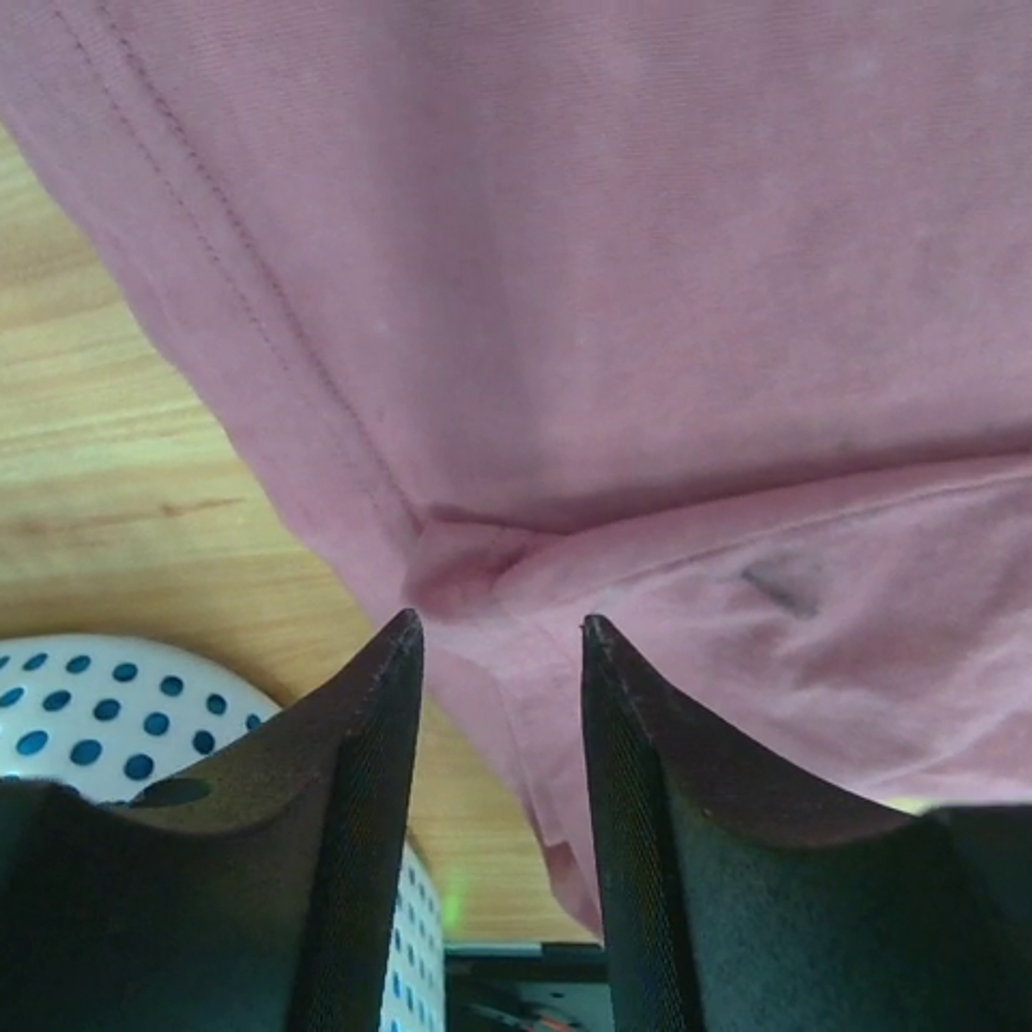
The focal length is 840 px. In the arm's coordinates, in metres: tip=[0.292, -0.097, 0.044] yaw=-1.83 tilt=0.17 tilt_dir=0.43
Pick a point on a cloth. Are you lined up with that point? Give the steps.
Cloth: at (738, 327)
Spot straight below the gripper: (518, 521)
Gap right in the picture ~ 0.035 m
Gap up in the picture ~ 0.046 m
Picture right, in the arm's axes = (cos(yaw), sin(yaw)) = (cos(-1.83), sin(-1.83)) = (-0.256, -0.967)
Picture up, in the arm's axes = (-sin(yaw), cos(yaw)) = (0.967, -0.256)
Move = gap right * picture right + gap up * picture up = 0.035 * (-0.256, -0.967) + 0.046 * (0.967, -0.256) = (0.036, -0.046) m
Goal = tip + move = (0.292, -0.097) + (0.036, -0.046) = (0.328, -0.143) m
Length of the move = sqrt(0.036**2 + (-0.046)**2) = 0.058 m
Lined up (within 0.02 m)? 0.058 >= 0.02, so no
